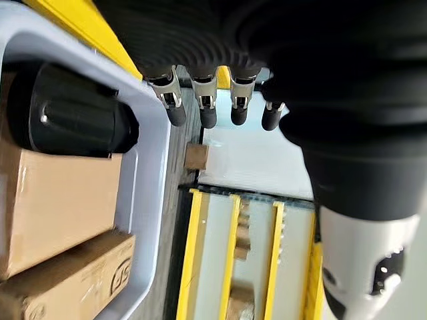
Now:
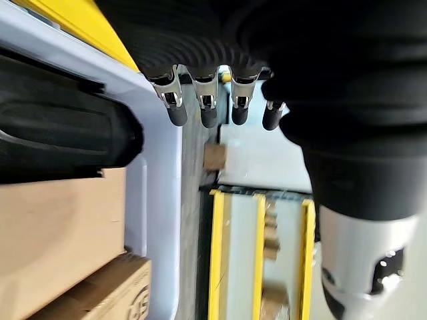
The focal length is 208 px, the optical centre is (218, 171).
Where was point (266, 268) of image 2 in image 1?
[236, 267]
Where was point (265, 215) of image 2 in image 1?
[239, 215]
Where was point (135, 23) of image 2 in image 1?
on the gripper
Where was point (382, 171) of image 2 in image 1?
on the gripper
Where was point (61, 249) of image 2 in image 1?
[67, 208]
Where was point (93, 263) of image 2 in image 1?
[89, 228]
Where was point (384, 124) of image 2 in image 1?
on the gripper
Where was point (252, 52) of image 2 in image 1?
on the gripper
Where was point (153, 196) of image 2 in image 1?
[145, 177]
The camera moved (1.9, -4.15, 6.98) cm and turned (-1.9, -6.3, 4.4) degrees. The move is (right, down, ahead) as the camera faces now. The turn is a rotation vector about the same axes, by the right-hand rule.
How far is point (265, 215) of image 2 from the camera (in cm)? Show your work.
Match in image 1: (239, 215)
Lens distortion: small
Without the rotation = (239, 215) rotated by (1.9, 6.3, -4.4) degrees = (265, 206)
Shift in y = 206 - 215 = -9 px, too small to triangulate
Estimated depth ~ 130.6 cm
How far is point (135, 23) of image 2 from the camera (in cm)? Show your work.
Match in image 1: it moves with the camera, so can't triangulate
Estimated depth ~ 6.8 cm
